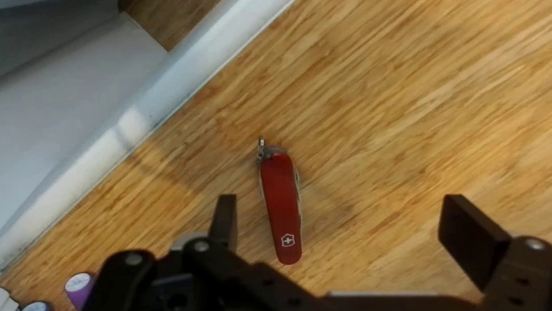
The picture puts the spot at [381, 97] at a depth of 22.9 centimetres.
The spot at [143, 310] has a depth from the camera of 9.7 centimetres.
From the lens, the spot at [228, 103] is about 22.2 centimetres away.
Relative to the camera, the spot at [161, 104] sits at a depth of 22.7 centimetres.
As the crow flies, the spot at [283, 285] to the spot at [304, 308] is 1.0 centimetres.
